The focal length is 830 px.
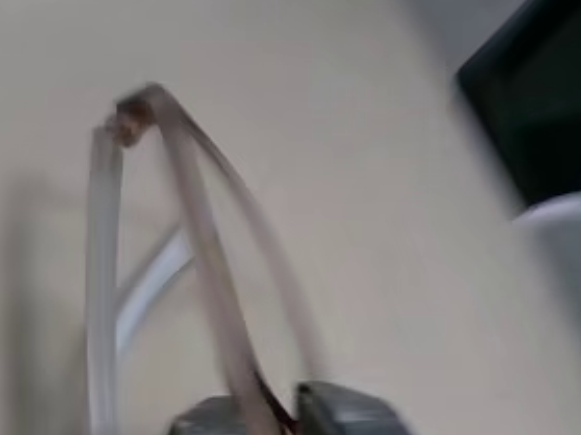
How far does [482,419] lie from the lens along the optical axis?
5.95 inches

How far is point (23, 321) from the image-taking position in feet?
0.44

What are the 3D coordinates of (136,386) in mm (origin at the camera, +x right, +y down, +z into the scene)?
(-25, 27, 130)

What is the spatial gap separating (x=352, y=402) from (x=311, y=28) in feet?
0.44

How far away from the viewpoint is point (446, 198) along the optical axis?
7.21 inches

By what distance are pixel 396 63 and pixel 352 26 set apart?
15mm

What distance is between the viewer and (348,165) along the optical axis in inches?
7.11

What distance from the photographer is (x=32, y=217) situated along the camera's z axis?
14.8cm

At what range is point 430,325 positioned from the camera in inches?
6.31

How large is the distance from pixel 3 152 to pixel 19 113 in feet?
0.04

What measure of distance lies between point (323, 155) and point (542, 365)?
0.201 ft

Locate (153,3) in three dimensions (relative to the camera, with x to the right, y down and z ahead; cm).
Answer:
(-3.2, -5.0, 19.6)

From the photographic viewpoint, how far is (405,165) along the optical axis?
0.19 metres

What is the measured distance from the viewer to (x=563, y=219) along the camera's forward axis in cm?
32.2

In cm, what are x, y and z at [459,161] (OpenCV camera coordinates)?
(3.7, -1.2, 19.2)

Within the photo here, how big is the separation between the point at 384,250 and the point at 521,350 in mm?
33

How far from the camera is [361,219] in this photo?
0.564 feet
